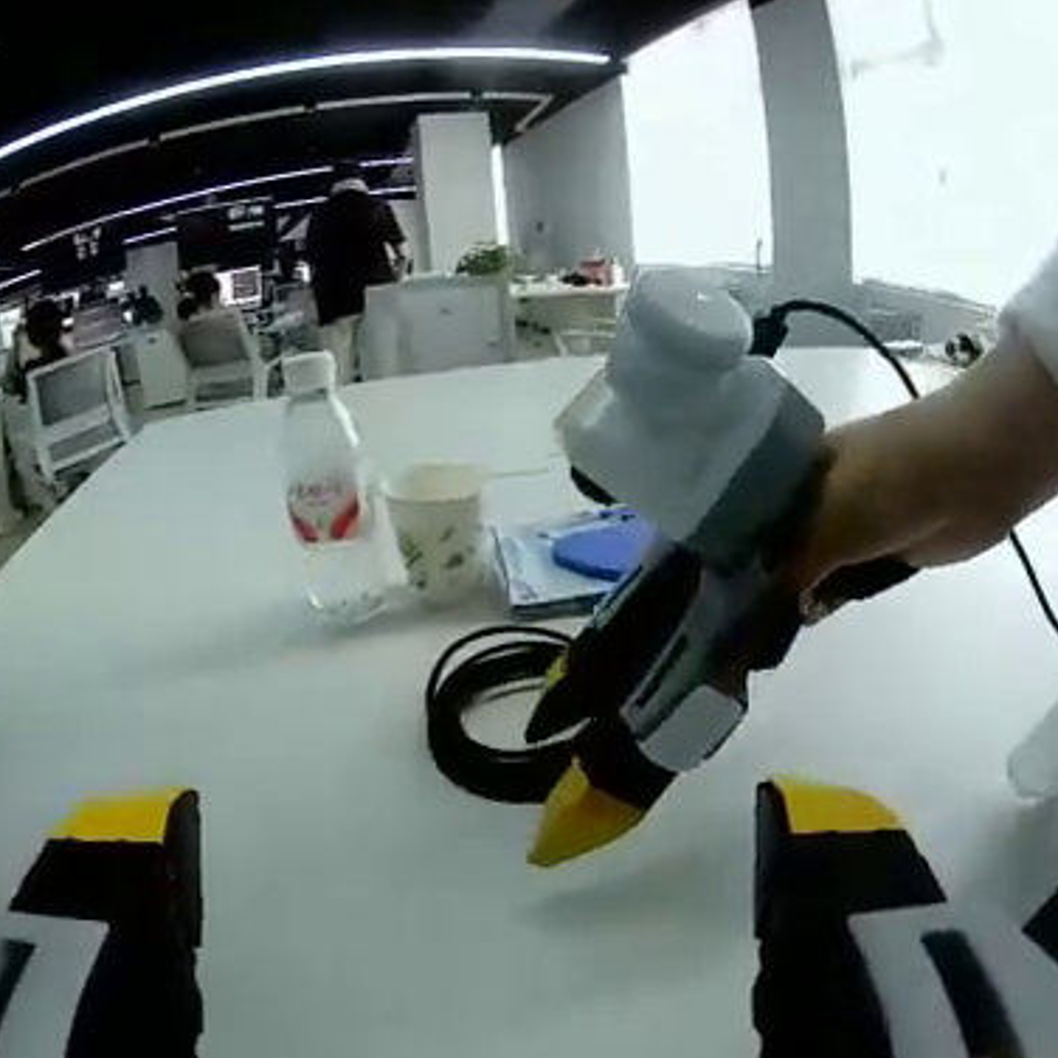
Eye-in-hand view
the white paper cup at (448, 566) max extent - 0.096 m
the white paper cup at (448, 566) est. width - 0.056 m
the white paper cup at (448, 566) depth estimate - 0.388 m
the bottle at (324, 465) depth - 0.346 m
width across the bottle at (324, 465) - 0.049 m
